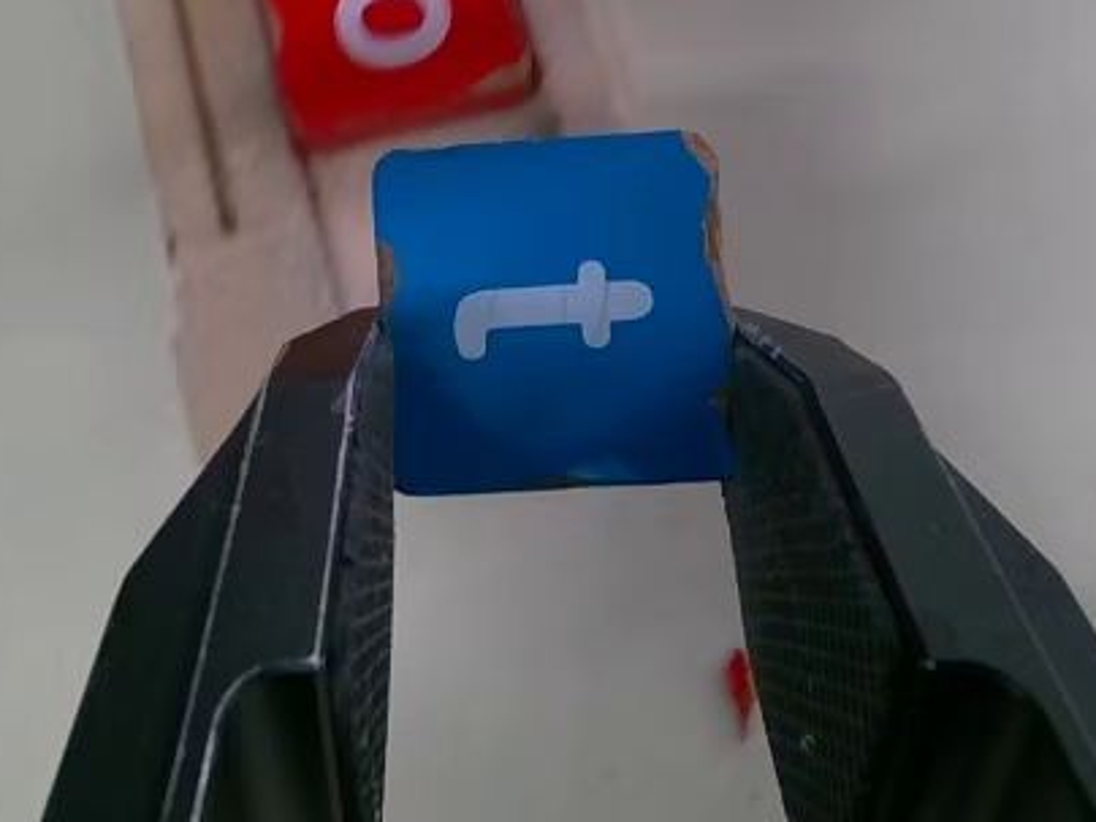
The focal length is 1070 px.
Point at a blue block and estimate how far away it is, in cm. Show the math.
Position in the image: (554, 299)
Edge pixels: (543, 143), (569, 484)
Size in the image = √((569 − 543)² + (484 − 143)²) = 342 px
Physical size ≈ 3.2 cm
Distance = focal length × physical size / size in the image = 1070 × 3.2 / 342 = 10.0 cm
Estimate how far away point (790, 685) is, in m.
0.077
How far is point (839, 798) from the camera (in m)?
0.068
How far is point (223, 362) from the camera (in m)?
0.144
